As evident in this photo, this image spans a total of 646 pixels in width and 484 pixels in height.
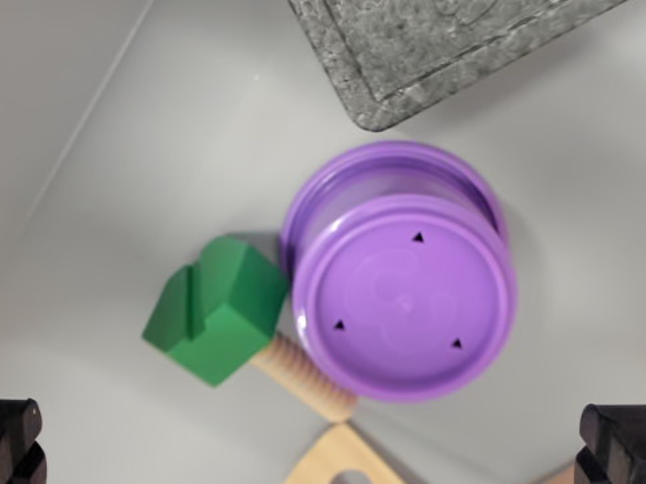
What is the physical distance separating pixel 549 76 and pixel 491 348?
0.069 m

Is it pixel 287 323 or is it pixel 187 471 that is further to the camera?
pixel 187 471

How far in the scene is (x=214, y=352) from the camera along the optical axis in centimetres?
15.3

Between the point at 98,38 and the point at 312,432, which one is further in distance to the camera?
the point at 312,432

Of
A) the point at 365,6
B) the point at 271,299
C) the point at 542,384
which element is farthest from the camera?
the point at 542,384

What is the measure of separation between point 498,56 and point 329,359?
7.3 cm

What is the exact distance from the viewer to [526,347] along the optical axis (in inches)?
7.32

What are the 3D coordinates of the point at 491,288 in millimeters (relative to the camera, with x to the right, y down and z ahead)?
(36, 10, 142)

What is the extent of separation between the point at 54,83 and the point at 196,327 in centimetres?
5.9

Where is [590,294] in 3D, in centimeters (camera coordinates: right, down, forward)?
(7.2, 1.4, 18.1)

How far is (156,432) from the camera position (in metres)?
0.193

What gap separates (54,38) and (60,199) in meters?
0.053

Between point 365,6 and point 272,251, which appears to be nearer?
point 365,6

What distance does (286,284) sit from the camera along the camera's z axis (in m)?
0.165

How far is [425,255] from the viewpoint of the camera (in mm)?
141

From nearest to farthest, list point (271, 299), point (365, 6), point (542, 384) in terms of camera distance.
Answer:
point (365, 6)
point (271, 299)
point (542, 384)

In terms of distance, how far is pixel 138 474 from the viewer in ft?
0.647

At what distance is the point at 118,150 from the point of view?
0.540 feet

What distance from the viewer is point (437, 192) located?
0.482 feet

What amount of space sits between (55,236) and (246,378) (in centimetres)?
6.2

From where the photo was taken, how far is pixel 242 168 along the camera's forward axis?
0.169 metres

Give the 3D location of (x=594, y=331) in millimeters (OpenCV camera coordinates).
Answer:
(75, 25, 184)
